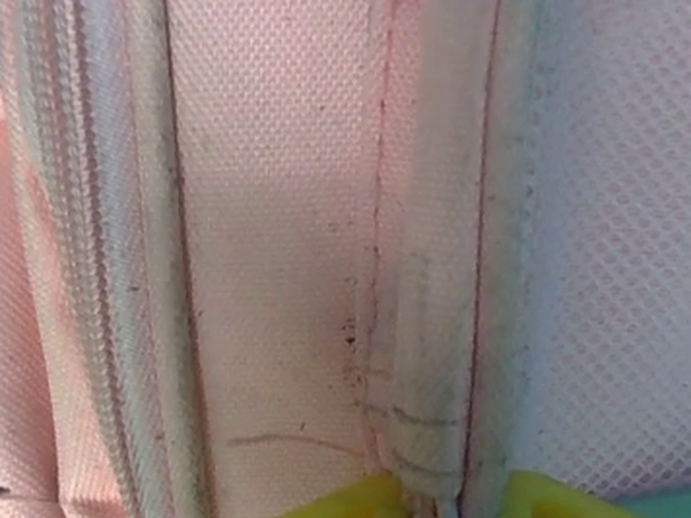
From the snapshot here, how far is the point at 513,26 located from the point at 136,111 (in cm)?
4.6

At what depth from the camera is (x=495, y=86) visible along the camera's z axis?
7.3 cm

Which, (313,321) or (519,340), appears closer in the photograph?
(519,340)

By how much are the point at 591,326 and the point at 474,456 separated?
22mm

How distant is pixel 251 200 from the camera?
0.098 meters

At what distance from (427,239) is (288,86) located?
32 mm

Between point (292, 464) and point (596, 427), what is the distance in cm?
4.0

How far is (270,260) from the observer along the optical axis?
99 mm

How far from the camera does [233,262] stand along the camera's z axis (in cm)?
9.9

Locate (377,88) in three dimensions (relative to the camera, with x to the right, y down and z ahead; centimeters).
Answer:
(0.4, -2.1, 9.4)

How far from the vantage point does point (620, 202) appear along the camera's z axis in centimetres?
8.3

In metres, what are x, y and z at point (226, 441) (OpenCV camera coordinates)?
(-0.015, 0.024, 0.103)

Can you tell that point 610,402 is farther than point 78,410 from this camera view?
No

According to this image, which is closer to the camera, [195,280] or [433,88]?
[433,88]

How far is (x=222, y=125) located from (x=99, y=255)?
21 mm

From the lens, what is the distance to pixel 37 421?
11.5 cm

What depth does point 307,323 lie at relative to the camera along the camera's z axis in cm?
10.0

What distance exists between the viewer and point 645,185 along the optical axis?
0.275 feet

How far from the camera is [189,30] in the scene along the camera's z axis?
94 mm

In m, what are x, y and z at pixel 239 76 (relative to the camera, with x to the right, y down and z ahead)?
(-0.013, -0.023, 0.096)

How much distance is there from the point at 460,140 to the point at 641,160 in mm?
23
